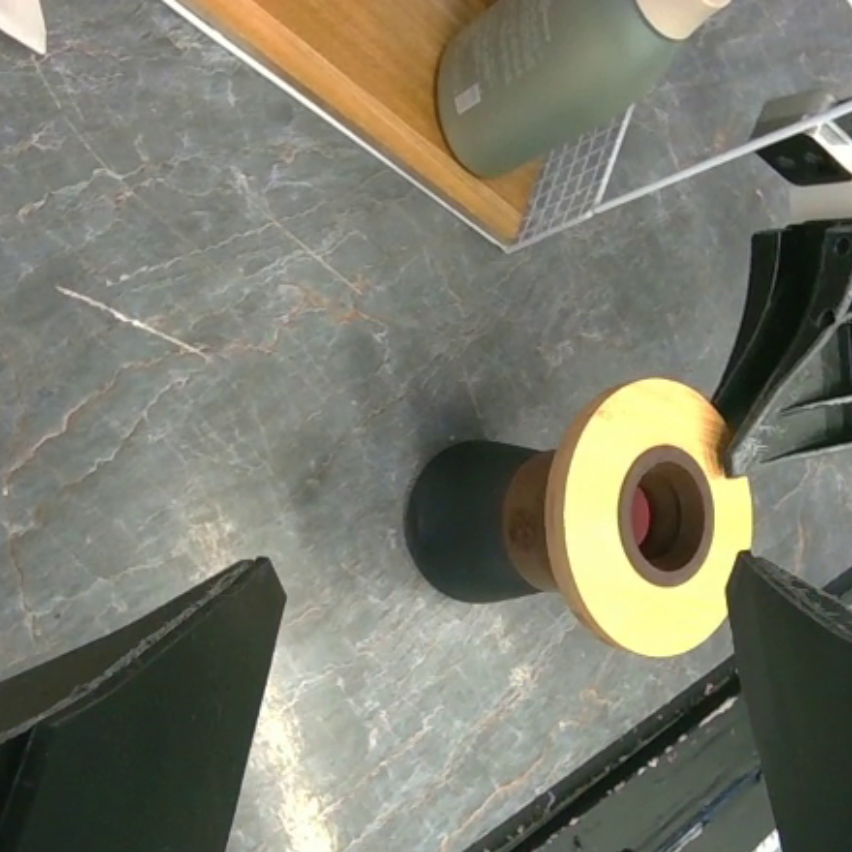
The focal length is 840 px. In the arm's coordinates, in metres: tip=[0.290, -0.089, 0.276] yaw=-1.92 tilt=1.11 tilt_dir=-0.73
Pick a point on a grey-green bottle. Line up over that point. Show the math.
Grey-green bottle: pixel (550, 62)
Where the gripper would land: (136, 564)
Offset right in the picture ≈ 0.145 m
Offset up in the picture ≈ 0.230 m
Picture right, in the arm's axes = (cos(yaw), sin(yaw)) = (cos(-1.92), sin(-1.92)) = (-0.342, -0.940)
Picture up, in the arm's axes = (-sin(yaw), cos(yaw)) = (0.940, -0.342)
Move = offset right × picture right + offset up × picture up = 0.145 × (-0.342, -0.940) + 0.230 × (0.940, -0.342) = (0.167, -0.215) m
Goal = tip + move = (0.290, -0.089) + (0.167, -0.215) = (0.457, -0.304) m
Distance to move = √(0.167² + (-0.215)²) = 0.272 m
Lined up before the move (within 0.02 m)? 0.272 ≥ 0.02, so no
